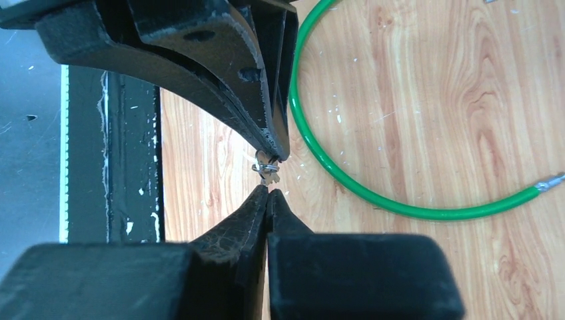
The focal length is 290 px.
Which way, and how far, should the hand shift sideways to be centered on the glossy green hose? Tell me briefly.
20.3 centimetres right or so.
